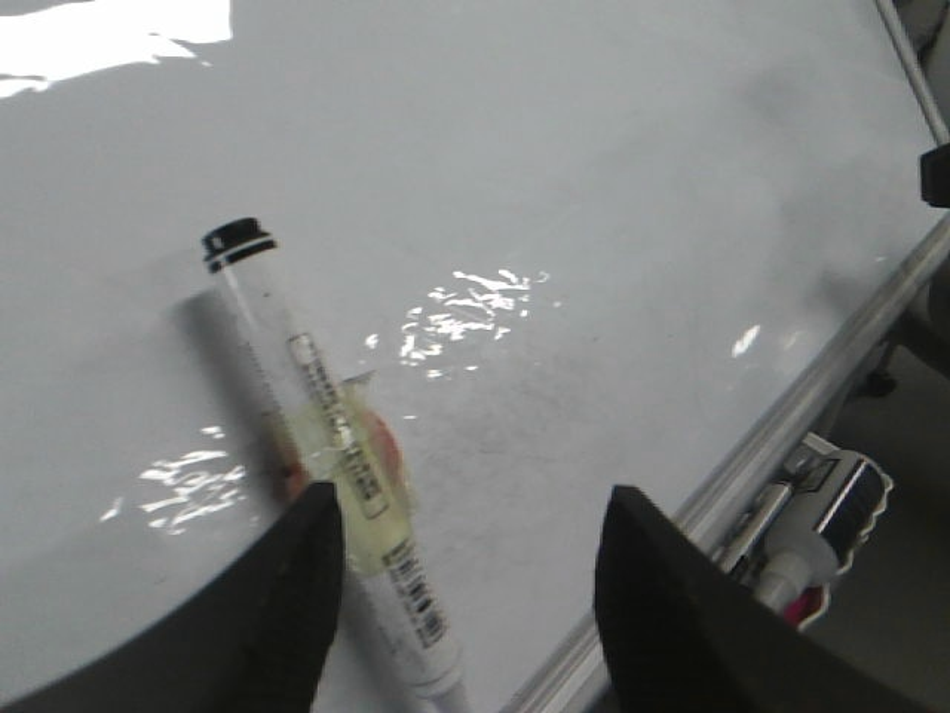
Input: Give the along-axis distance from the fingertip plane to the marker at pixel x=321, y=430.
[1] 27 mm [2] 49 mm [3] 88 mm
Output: [2] 49 mm
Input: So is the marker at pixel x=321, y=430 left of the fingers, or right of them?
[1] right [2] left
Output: [2] left
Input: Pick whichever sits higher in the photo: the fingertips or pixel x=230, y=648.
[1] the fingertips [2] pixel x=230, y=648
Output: [1] the fingertips
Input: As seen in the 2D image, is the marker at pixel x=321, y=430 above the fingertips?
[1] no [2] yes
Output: [2] yes
